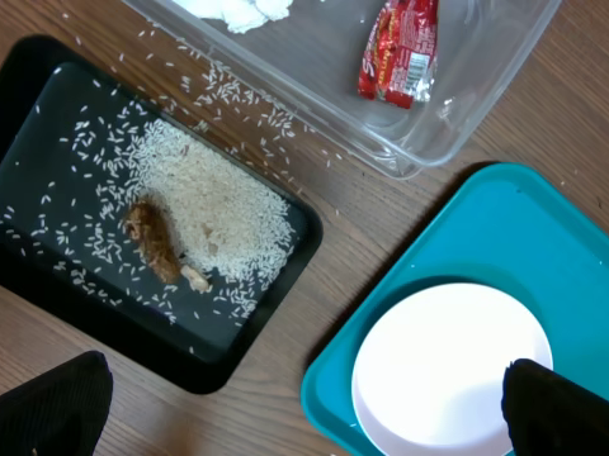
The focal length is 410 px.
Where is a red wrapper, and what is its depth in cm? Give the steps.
Pixel: (400, 51)
Edges: (368, 42), (433, 57)
Size in pixels = √((433 − 368)² + (57 − 42)²) = 67 px
Real size ≈ 5.4 cm
Depth = focal length × real size ÷ size in pixels = 410 × 5.4 ÷ 67 = 33.0 cm
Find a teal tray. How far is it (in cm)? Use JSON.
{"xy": [509, 240], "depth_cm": 37.8}
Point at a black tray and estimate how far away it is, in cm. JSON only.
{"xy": [10, 157], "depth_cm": 34.0}
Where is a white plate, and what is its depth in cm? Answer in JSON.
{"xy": [442, 346], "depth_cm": 38.7}
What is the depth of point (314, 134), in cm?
35.5
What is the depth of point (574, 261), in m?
0.39
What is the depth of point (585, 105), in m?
0.37
